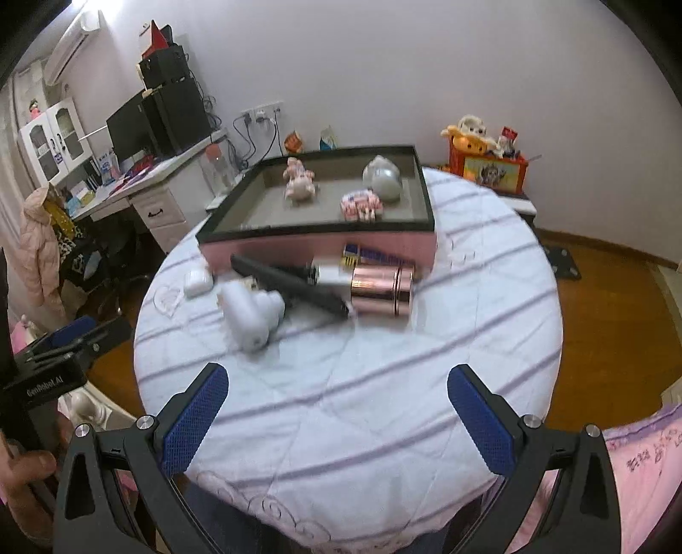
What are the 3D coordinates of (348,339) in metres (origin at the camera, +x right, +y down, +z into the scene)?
(0.011, 0.042, 0.232)

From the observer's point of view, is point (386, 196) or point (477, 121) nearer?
point (386, 196)

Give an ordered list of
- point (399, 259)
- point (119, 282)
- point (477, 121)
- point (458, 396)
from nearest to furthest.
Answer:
point (458, 396) → point (399, 259) → point (477, 121) → point (119, 282)

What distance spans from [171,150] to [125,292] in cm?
122.5

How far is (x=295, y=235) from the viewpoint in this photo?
0.269 meters

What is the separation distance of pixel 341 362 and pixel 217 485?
0.156 metres

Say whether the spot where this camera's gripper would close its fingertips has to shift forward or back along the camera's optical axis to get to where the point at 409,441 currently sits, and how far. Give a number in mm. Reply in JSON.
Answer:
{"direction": "forward", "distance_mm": 34}

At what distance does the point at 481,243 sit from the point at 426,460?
0.806ft

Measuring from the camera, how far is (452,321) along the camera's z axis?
223mm

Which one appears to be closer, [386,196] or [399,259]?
[399,259]

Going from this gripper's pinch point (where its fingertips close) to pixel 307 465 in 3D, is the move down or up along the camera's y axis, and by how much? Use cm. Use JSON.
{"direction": "down", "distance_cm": 9.1}

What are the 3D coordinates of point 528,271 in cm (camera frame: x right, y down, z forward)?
(22.0, -2.3, 24.1)

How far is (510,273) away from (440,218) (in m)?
0.121

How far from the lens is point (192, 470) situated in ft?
0.546

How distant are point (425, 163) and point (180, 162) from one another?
1.144m

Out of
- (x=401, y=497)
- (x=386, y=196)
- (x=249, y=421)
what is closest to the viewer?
(x=401, y=497)

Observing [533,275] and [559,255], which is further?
[559,255]

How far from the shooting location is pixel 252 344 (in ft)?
0.739

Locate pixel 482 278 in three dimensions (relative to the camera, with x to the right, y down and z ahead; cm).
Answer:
(15.4, -1.4, 24.7)

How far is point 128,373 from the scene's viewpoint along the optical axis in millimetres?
1067

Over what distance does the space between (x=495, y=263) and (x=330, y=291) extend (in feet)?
0.621

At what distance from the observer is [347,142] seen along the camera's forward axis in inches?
44.94

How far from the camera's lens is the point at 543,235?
1200 mm

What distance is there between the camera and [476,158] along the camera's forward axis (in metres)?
0.838

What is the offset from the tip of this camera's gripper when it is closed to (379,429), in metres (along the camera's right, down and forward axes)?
(0.030, 0.065, 0.045)

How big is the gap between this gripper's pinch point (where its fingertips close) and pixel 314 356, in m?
0.100

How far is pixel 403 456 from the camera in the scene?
0.513 ft
